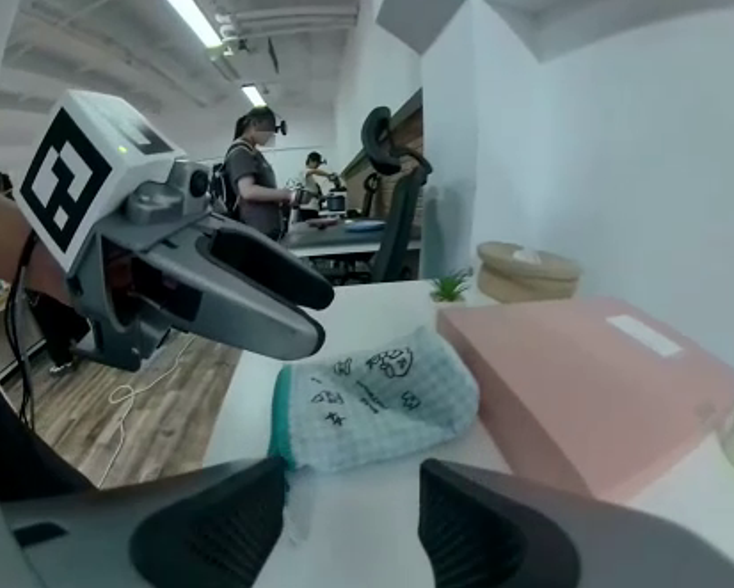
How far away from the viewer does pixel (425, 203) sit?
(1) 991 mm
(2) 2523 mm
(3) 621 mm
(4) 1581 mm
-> 1
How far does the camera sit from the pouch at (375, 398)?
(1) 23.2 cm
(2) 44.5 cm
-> 1
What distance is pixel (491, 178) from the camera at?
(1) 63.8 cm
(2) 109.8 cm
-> 1
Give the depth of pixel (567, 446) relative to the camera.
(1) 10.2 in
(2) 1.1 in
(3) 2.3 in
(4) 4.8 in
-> 4
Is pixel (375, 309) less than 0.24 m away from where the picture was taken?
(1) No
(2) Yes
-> 1
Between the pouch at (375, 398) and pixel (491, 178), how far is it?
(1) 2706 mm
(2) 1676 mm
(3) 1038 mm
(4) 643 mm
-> 4
